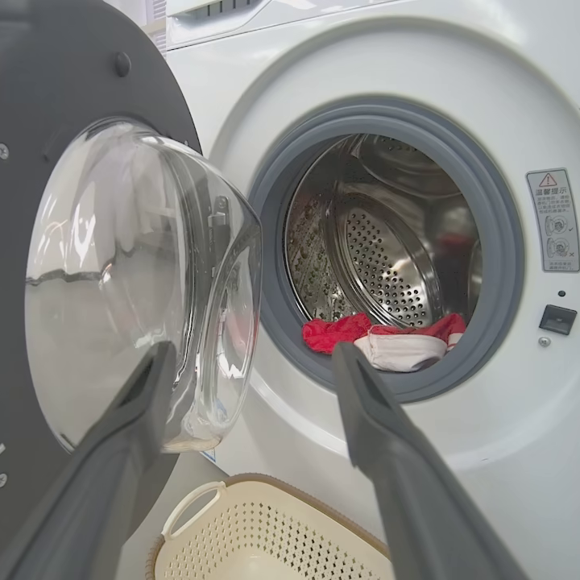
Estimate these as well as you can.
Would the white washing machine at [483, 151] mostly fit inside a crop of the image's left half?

no

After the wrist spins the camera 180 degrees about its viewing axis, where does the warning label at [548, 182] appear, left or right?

left

